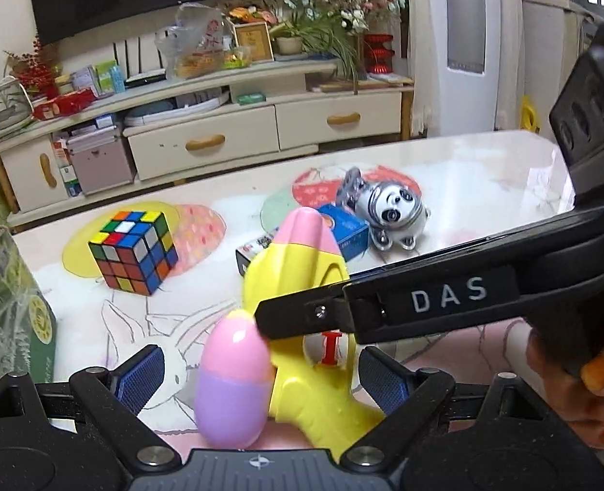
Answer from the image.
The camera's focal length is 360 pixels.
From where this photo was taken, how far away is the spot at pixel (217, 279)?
11.7 in
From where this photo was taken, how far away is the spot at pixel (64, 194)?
44.1 in
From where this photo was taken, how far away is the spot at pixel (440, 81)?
51.9 in
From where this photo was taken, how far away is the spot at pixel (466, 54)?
50.6 in
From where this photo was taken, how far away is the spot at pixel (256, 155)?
51.7 in
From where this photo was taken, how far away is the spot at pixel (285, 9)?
52.3 in
